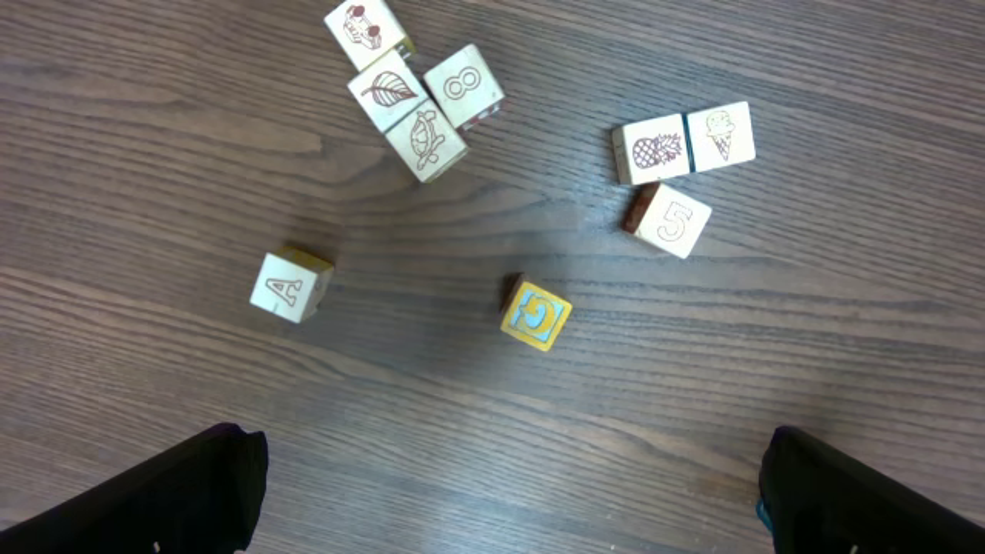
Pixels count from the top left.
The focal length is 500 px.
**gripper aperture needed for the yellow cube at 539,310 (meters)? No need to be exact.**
0.03 m, roughly.

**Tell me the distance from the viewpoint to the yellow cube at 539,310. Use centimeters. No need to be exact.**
27 cm.

